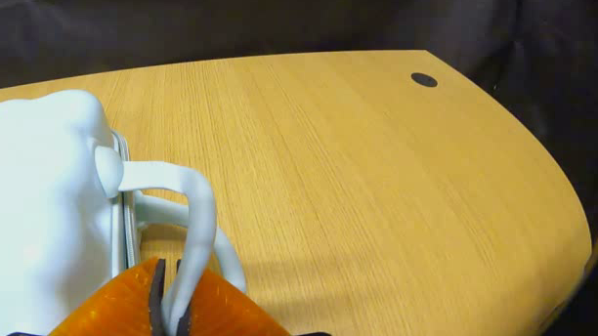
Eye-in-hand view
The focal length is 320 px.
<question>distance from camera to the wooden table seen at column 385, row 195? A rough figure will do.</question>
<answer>Approx. 12 inches.</answer>
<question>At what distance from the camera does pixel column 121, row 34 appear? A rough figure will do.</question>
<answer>Approx. 16 inches.</answer>
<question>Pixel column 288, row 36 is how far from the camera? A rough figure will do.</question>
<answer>Approx. 21 inches.</answer>
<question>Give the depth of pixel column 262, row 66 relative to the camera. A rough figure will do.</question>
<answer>Approx. 20 inches.</answer>
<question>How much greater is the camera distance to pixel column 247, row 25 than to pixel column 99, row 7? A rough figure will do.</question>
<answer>Approx. 5 inches.</answer>
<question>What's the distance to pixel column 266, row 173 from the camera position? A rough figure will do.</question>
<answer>Approx. 12 inches.</answer>
